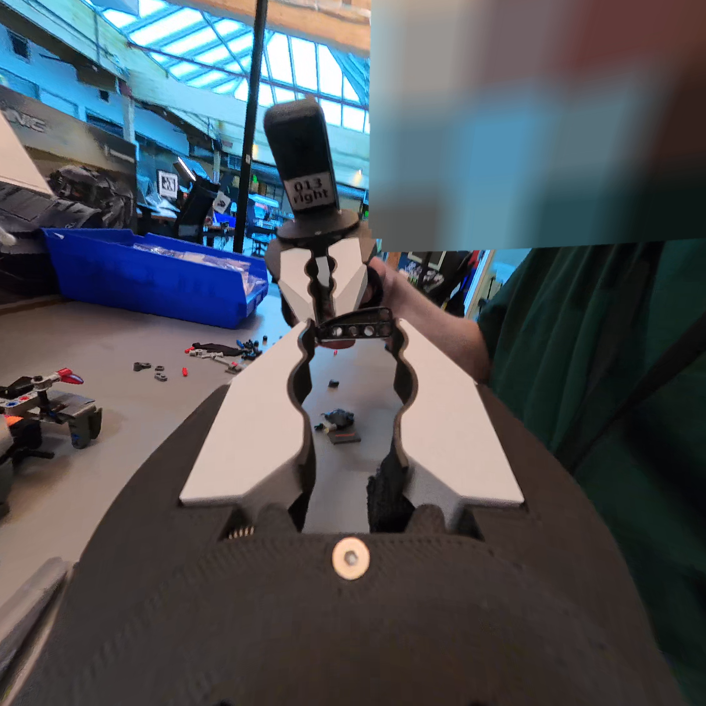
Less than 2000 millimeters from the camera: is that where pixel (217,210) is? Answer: no
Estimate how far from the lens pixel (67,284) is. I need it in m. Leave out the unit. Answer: 0.458
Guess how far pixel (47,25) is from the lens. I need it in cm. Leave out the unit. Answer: 440.0
